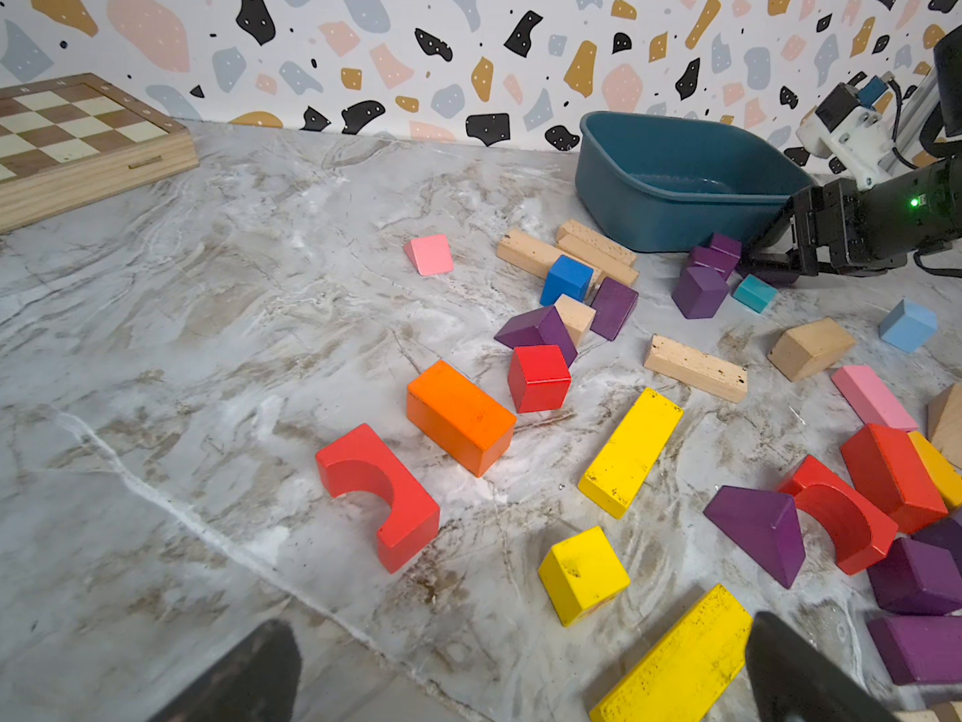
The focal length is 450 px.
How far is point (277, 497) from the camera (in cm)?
21.8
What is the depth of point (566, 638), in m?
0.206
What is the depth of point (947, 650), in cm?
22.6
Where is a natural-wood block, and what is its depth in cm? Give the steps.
Position in the image: (813, 346)
Edges: (783, 374), (835, 322)
Size in pixels = √((835 - 783)² + (374 - 322)²) = 74 px
Physical size ≈ 6.1 cm
Depth = focal length × physical size / size in pixels = 450 × 6.1 / 74 = 37.1 cm
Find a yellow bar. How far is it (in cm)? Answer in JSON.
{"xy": [955, 489], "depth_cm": 30.0}
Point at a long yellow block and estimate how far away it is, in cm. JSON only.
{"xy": [652, 709], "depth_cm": 18.3}
